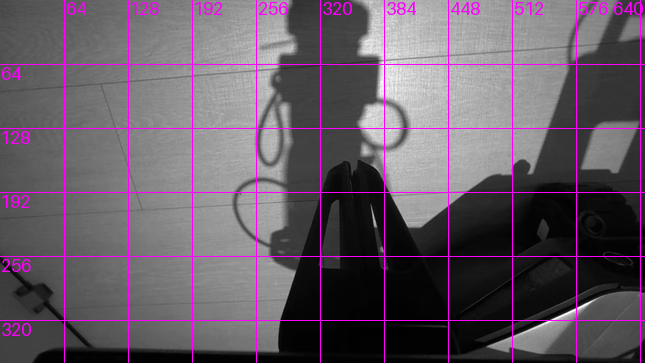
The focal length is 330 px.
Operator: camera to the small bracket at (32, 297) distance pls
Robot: I'd say 576 mm.
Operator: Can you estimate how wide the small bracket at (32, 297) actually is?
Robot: 56 mm or so.
